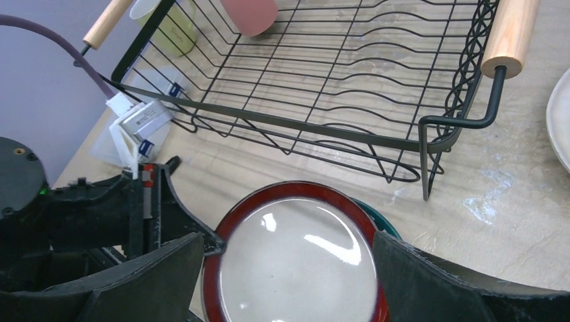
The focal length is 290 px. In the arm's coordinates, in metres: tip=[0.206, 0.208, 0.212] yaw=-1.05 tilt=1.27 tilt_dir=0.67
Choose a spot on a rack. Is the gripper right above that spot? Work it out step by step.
Rack: pixel (345, 88)
Spot straight below the gripper: (361, 278)
Offset right in the image ≈ 0.007 m (measured parallel to the ground, though from here the point appears left of the landing spot)
Offset up in the image ≈ 0.256 m
Image right, in the arm's axes = (cos(yaw), sin(yaw)) = (cos(-1.05), sin(-1.05)) = (0.498, -0.867)
Image up, in the arm's axes = (-sin(yaw), cos(yaw)) = (0.867, 0.498)
Move = offset right × image right + offset up × image up = 0.007 × (0.498, -0.867) + 0.256 × (0.867, 0.498) = (0.225, 0.121) m
New position = tip + move = (0.206, 0.208) + (0.225, 0.121) = (0.431, 0.329) m
Length of the move = √(0.225² + 0.121²) = 0.255 m
Lined up (within 0.02 m)? 0.255 ≥ 0.02, so no
